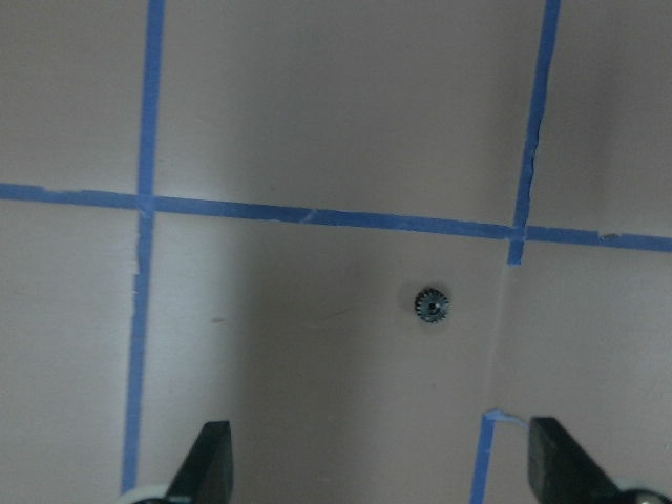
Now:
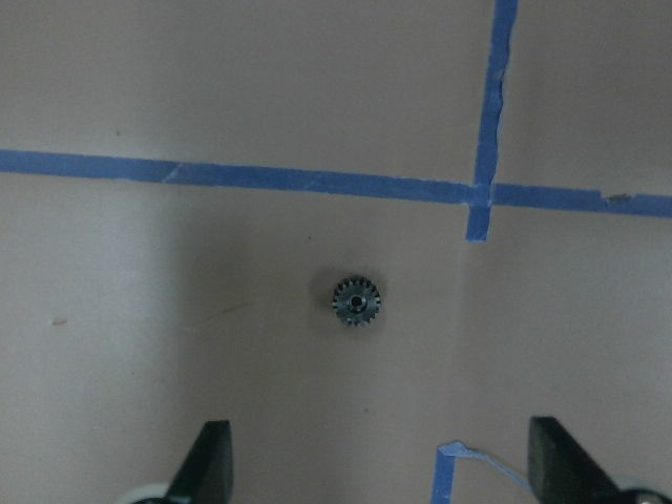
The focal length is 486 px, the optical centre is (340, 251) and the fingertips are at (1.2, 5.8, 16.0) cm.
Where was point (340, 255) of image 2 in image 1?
[420, 274]
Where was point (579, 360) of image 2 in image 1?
[583, 350]
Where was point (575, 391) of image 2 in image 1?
[581, 372]
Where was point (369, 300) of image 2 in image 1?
[441, 305]
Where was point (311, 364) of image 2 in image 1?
[397, 352]
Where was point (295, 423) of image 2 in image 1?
[383, 396]
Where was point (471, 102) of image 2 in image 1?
[512, 171]
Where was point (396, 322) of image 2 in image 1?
[457, 322]
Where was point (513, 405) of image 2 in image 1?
[538, 383]
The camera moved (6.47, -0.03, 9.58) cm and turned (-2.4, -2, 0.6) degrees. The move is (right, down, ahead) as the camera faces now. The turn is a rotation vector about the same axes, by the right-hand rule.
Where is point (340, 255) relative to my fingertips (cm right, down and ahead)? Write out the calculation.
Match in image 1: (420, 274)
Lens distortion: small
Corrected for the turn = (420, 274) rotated by (2.4, 2, -0.6) degrees = (438, 253)
Shift in x = 438 - 340 = 98 px
Pixels from centre = 438 - 340 = 98 px
Depth = (focal length · move right - pixels from centre · move ahead) / shift = (486 · 6.47 - 98 · 9.58) / 98 = (3144.42 - 938.84) / 98 = 2205.58 / 98 = 22.5 cm
Right of the camera = (x - centre x) · depth / focal length = (340 - 340) · 22.5 / 486 = 0.0 cm
Down from the camera = (y - centre y) · depth / focal length = (255 - 251) · 22.5 / 486 = 0.2 cm
From the fingertips = (right, down, depth) - fingertips = (0.0, 0.2, 22.5) - (1.2, 5.8, 16.0) = (-1.2, -5.6, 6.5) cm
Is that point where the fingertips would close? no
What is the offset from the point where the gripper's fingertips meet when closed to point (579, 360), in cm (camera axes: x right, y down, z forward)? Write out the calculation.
Match in image 1: (583, 350)
Lens distortion: small
Corrected for the turn = (583, 350) rotated by (2.4, 2, -0.6) degrees = (604, 328)
Shift in y = 328 - 360 = -32 px
Pixels from centre = 328 - 251 = 77 px
Depth = (focal length · move down - pixels from centre · move ahead) / shift = (486 · (-0.03) - 77 · 9.58) / (-32) = (-14.58 - 737.66) / (-32) = -752.24 / (-32) = 23.5 cm
Right of the camera = (x - centre x) · depth / focal length = (579 - 340) · 23.5 / 486 = 11.6 cm
Down from the camera = (y - centre y) · depth / focal length = (360 - 251) · 23.5 / 486 = 5.3 cm
From the fingertips = (right, down, depth) - fingertips = (11.6, 5.3, 23.5) - (1.2, 5.8, 16.0) = (10.4, -0.5, 7.5) cm
Is that point where the fingertips would close? no
